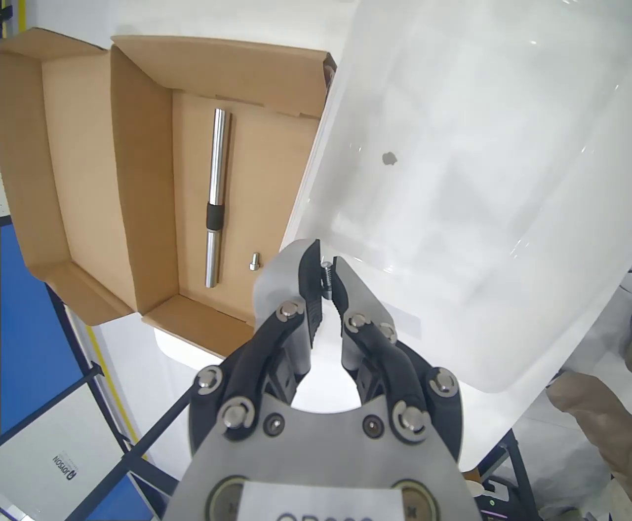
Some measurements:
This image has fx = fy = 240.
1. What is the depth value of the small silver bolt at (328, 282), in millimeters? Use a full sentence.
Relative to the camera, the small silver bolt at (328, 282) sits at a depth of 127 millimeters.
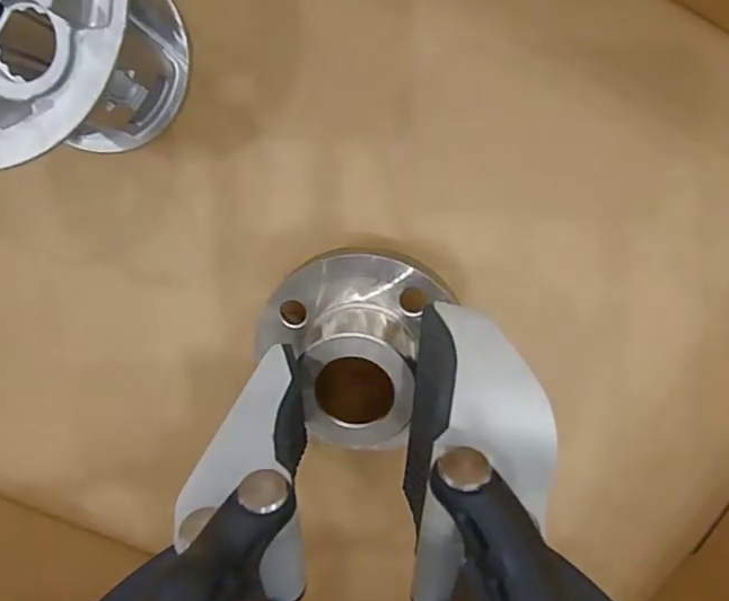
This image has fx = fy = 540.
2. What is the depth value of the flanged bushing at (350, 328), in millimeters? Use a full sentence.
Relative to the camera, the flanged bushing at (350, 328) sits at a depth of 126 millimeters.
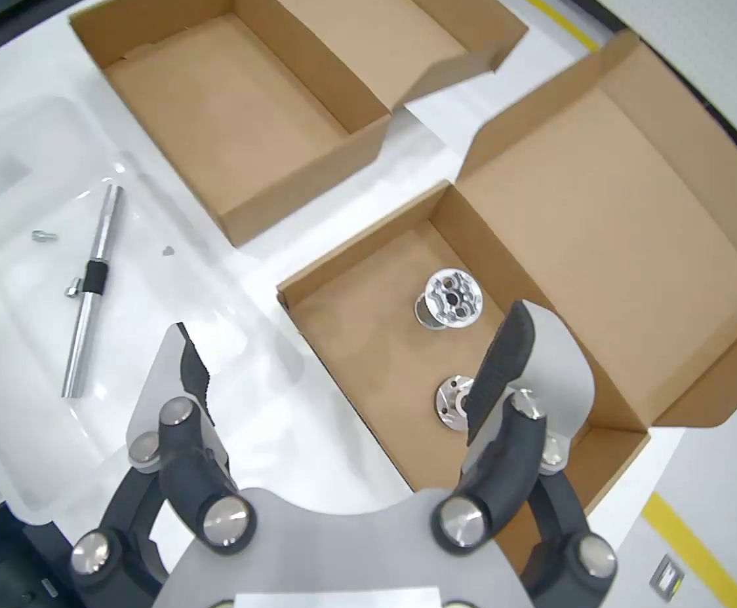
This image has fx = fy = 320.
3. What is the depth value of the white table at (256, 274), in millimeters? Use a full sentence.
Relative to the camera, the white table at (256, 274) sits at a depth of 331 millimeters.
